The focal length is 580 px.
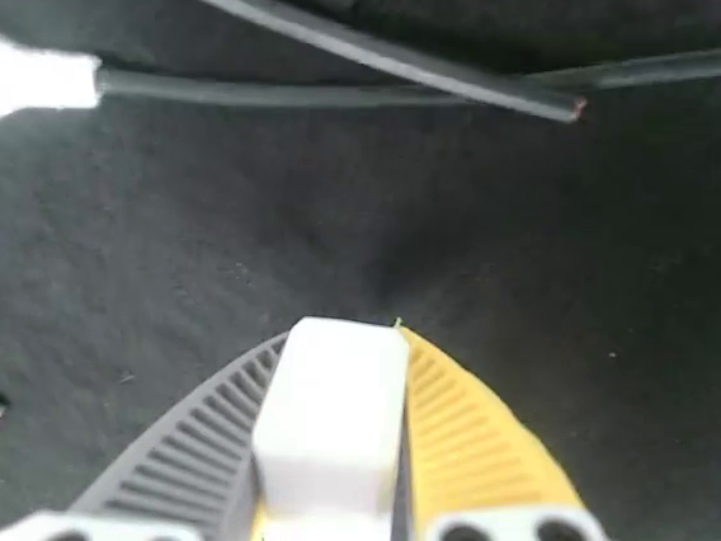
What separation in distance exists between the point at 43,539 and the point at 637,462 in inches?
5.52

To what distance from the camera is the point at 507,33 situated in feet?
0.404

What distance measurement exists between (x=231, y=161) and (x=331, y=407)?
0.066 m

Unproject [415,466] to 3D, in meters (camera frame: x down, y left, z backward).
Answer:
(0.031, -0.009, -0.093)

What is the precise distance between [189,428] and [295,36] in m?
0.083

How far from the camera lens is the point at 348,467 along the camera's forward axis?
9.5cm

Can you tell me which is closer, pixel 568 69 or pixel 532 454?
pixel 532 454

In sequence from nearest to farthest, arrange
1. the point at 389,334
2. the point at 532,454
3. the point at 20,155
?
the point at 532,454, the point at 389,334, the point at 20,155

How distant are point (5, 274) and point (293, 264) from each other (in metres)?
0.077

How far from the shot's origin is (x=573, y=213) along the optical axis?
13.4 centimetres

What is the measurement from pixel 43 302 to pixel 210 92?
0.241 ft

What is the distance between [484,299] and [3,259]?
0.408 feet

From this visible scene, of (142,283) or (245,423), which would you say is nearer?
(245,423)

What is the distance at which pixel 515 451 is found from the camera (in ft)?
0.305

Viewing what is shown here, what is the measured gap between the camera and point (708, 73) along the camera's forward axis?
123 millimetres

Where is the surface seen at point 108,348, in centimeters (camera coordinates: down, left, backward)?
(2.1, 6.8, -15.5)

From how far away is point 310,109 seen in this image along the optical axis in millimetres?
131

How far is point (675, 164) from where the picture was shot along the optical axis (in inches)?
5.09

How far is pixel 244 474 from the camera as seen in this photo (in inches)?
3.51

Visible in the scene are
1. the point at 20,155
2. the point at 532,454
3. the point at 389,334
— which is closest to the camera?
the point at 532,454

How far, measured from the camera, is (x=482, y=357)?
0.486 ft

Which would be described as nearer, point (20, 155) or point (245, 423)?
point (245, 423)

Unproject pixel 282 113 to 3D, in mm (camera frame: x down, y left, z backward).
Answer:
(-36, 18, -132)
